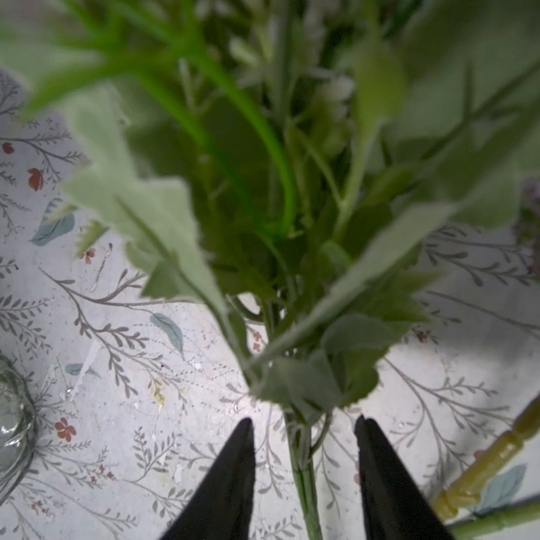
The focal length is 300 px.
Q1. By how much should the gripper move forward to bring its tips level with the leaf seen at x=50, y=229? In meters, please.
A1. 0.099 m

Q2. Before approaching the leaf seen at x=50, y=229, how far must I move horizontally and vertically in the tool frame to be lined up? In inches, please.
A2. 5.6 in left and 1.1 in up

